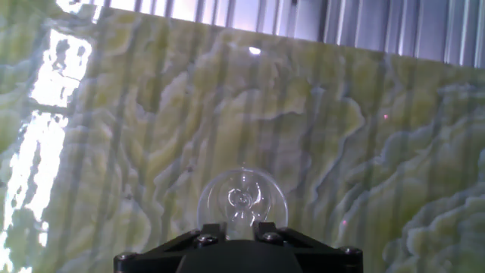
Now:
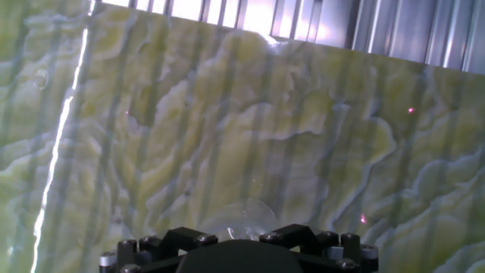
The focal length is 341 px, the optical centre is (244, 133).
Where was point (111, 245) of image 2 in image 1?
[122, 219]
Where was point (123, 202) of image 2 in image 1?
[132, 180]
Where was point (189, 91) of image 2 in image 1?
[189, 81]
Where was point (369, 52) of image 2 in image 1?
[338, 44]
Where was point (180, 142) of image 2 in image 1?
[182, 125]
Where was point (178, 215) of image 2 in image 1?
[183, 189]
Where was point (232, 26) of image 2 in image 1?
[223, 25]
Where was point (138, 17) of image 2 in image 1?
[142, 20]
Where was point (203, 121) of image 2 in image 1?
[202, 106]
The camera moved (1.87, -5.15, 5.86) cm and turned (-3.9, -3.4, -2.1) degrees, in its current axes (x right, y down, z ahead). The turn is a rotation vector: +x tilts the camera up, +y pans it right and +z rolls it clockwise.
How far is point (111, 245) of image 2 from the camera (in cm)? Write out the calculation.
In image 1: (122, 219)
Lens distortion: small
With the camera's turn undone = (122, 219) rotated by (3.9, 3.4, 2.1) degrees = (143, 189)
Parallax in y = 189 - 245 = -56 px
Pixels from centre = 189 - 133 = 56 px
Depth = (focal length * move down - pixels from centre * move ahead) / parallax = (341 * (-5.15) - 56 * 5.86) / (-56) = (-1756.15 - 328.16) / (-56) = -2084.31 / (-56) = 37.2 cm
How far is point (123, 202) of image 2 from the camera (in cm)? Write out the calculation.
In image 1: (132, 180)
Lens distortion: small
With the camera's turn undone = (132, 180) rotated by (3.9, 3.4, 2.1) degrees = (153, 152)
Parallax in y = 152 - 202 = -50 px
Pixels from centre = 152 - 133 = 19 px
Depth = (focal length * move down - pixels from centre * move ahead) / parallax = (341 * (-5.15) - 19 * 5.86) / (-50) = (-1756.15 - 111.34) / (-50) = -1867.49 / (-50) = 37.3 cm
